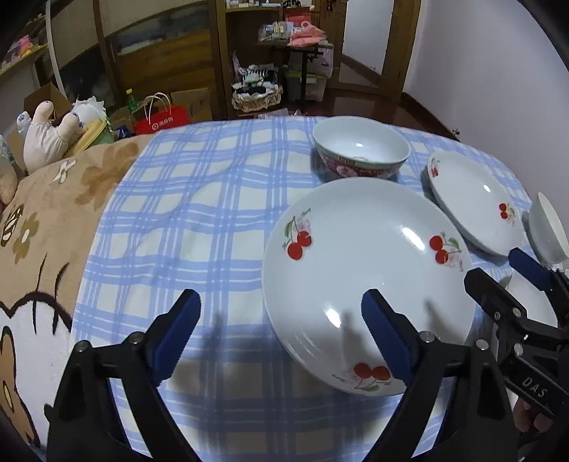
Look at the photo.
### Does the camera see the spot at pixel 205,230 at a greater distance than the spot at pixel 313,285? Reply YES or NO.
YES

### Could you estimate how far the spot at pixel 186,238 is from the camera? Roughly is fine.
About 191 mm from the camera.

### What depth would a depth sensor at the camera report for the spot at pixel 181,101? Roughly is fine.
It's roughly 881 mm from the lens.

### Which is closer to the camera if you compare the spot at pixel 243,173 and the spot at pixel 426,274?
The closer one is the spot at pixel 426,274.

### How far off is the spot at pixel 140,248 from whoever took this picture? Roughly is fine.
182 mm or so.

